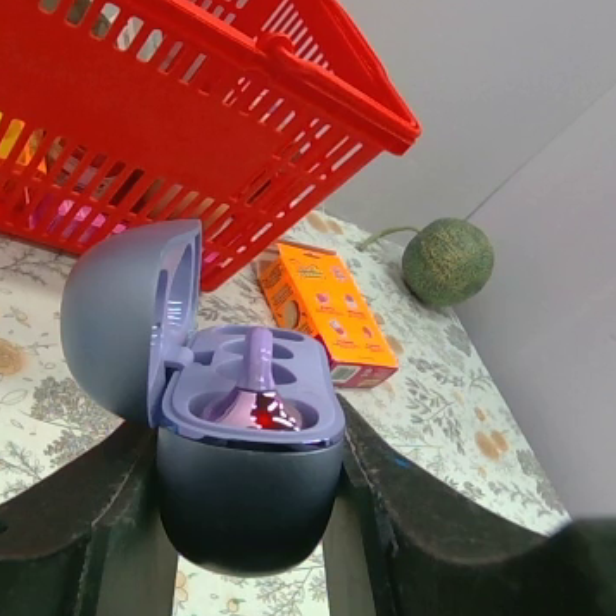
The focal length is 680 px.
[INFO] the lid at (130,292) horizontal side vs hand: left
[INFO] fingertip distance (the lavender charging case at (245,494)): 2.4 inches
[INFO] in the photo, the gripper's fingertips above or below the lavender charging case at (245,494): above
